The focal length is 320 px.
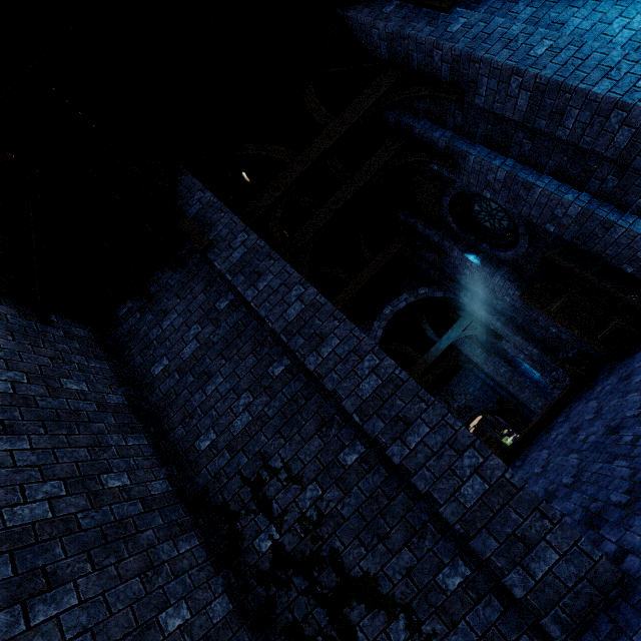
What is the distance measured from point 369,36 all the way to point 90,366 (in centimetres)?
792

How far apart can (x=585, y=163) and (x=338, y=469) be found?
6.28 m

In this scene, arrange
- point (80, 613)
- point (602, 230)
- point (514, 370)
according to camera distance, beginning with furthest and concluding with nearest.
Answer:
1. point (514, 370)
2. point (602, 230)
3. point (80, 613)

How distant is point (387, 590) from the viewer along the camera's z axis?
346cm

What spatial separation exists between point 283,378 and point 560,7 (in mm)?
7401

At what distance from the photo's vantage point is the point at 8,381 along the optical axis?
367cm

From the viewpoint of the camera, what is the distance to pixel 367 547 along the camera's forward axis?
364cm

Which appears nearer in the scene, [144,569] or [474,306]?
[144,569]

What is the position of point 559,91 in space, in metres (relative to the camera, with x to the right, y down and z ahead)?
(3.39, -3.25, 4.55)

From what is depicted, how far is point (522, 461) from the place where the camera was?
771 cm

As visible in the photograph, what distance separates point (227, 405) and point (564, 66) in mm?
6799

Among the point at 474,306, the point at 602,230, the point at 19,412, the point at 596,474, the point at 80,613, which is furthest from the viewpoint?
the point at 474,306

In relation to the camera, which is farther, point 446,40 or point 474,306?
point 474,306

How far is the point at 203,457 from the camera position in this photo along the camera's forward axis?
15.0 ft

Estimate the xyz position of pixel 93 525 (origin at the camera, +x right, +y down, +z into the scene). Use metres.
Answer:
(-2.23, 2.02, 3.15)

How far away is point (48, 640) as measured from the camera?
2.29 m

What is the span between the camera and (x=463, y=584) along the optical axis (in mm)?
3287

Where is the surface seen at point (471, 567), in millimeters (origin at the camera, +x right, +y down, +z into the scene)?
(1557, 2550, 3311)

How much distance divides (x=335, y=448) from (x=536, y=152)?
6280mm

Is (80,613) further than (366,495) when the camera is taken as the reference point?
No

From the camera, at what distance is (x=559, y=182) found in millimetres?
5934

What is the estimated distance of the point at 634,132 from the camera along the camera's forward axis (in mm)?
4246

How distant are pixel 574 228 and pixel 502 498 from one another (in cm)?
551
